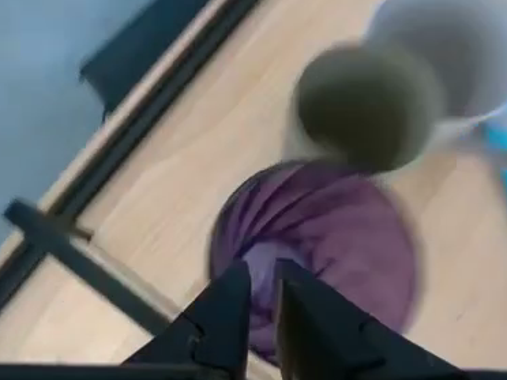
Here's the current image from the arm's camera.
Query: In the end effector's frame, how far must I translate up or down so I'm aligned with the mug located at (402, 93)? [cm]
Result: up by 3.0 cm
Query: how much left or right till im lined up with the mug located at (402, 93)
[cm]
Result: right by 8.7 cm
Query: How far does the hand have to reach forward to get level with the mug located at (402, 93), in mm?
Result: approx. 146 mm
